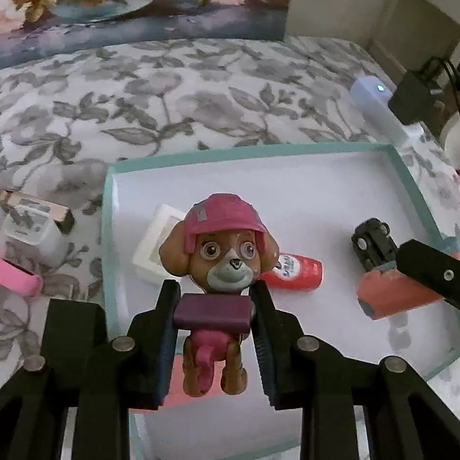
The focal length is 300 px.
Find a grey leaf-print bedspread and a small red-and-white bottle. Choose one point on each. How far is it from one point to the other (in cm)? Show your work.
Grey leaf-print bedspread: at (165, 104), depth ≈ 31.4 cm
Small red-and-white bottle: at (292, 270), depth ≈ 20.5 cm
Difference across the image ≈ 19.7 cm
Depth difference = 31.4 - 20.5 = 10.9 cm
Distance = √(difference across the image² + depth difference²) = √(19.7² + 10.9²) = 22.5 cm
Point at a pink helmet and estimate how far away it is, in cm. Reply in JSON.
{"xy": [224, 214], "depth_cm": 11.1}
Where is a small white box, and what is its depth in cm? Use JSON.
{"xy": [32, 227], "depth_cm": 18.6}
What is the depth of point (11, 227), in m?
0.18
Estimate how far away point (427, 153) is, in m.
0.33
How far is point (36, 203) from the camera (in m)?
0.22
